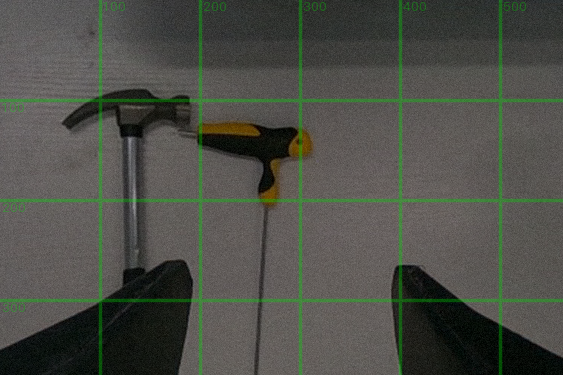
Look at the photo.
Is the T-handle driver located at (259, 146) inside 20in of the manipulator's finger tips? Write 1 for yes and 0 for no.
1
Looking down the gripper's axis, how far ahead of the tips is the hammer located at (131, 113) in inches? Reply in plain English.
Only counting the approach direction, the hammer located at (131, 113) is forward of the fingertip plane by 8.1in.
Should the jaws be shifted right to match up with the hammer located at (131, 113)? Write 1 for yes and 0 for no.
0
